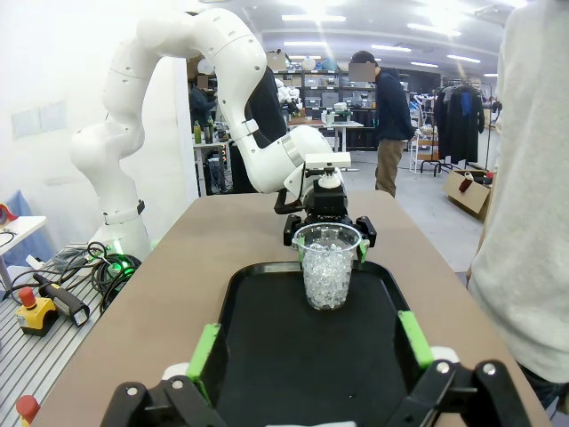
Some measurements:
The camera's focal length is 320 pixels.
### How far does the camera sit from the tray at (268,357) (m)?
About 0.36 m

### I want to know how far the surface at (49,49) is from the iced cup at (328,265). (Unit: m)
About 2.30 m

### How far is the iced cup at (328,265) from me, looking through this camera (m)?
About 0.39 m

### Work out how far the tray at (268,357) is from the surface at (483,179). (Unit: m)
About 3.40 m

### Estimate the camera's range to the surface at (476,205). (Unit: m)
About 2.73 m

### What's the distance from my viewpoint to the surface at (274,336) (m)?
About 0.39 m

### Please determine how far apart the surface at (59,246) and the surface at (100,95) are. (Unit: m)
About 1.18 m

